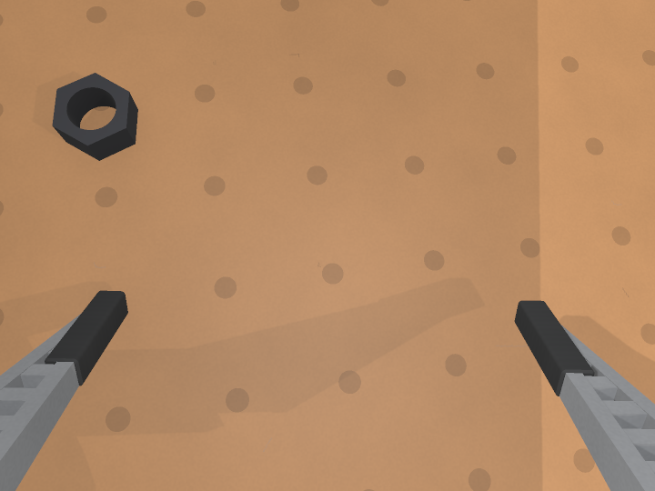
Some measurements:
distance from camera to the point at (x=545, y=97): 0.170m
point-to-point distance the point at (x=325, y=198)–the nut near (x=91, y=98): 0.073m
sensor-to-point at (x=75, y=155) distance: 0.149m
